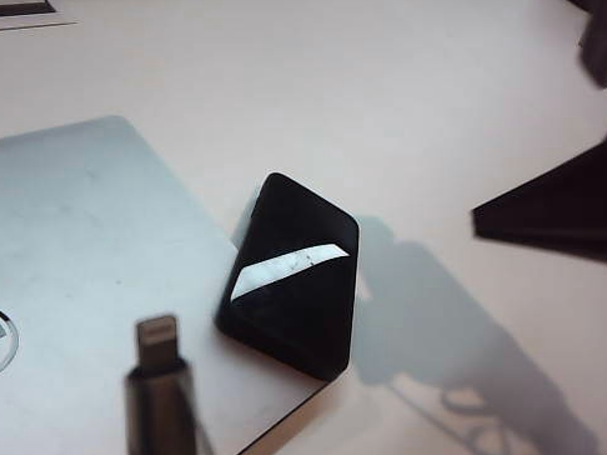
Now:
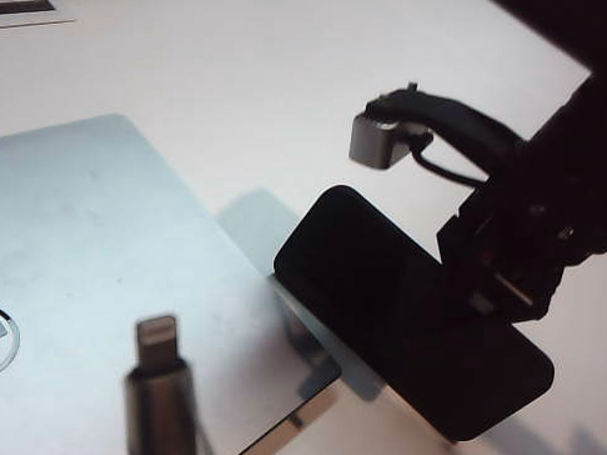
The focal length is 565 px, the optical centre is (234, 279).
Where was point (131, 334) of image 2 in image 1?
[131, 334]
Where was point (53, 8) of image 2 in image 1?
[53, 10]
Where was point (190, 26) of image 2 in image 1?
[189, 28]
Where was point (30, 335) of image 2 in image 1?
[29, 336]
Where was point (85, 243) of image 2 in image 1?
[84, 244]
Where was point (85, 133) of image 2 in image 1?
[84, 134]
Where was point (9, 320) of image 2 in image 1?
[8, 321]
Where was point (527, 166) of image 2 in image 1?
moved
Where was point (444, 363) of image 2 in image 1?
moved
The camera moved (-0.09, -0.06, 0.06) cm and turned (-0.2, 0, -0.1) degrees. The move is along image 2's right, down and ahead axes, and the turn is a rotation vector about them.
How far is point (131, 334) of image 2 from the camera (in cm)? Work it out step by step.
Same point in image 1: (131, 334)
Lens distortion: small
Without the rotation = (131, 334) rotated by (0.2, 0, 0.1) degrees = (131, 332)
Parallax in y = 332 - 334 = -2 px, too small to triangulate
Depth ≈ 29.0 cm
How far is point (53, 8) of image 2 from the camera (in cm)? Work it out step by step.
Same point in image 1: (53, 10)
Lens distortion: small
Without the rotation = (53, 10) rotated by (0.2, 0, 0.1) degrees = (53, 7)
Parallax in y = 7 - 8 = -1 px, too small to triangulate
Depth ≈ 46.6 cm
